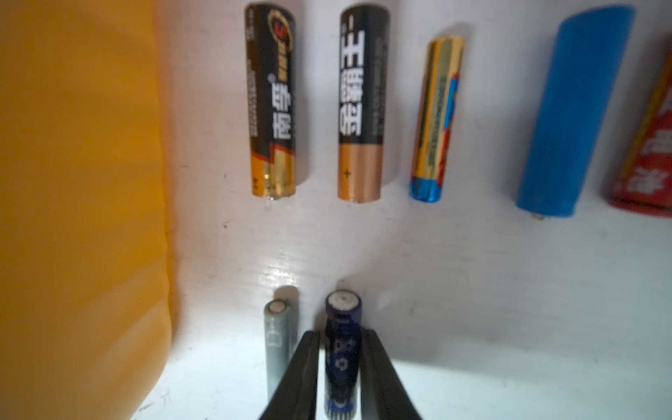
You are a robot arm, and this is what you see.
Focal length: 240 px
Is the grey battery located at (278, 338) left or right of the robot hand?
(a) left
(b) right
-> (a)
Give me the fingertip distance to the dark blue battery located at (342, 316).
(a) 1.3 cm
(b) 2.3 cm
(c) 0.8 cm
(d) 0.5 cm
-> (b)
